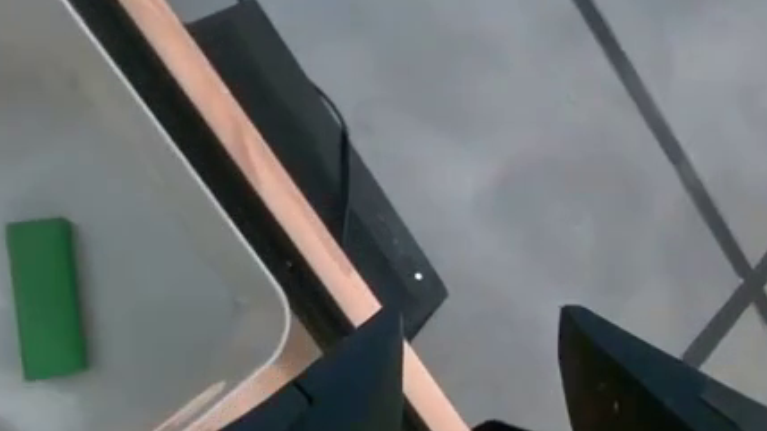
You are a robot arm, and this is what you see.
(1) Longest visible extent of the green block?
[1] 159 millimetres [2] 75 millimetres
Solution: [2] 75 millimetres
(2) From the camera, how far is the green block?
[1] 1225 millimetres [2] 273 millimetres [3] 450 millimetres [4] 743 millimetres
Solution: [2] 273 millimetres
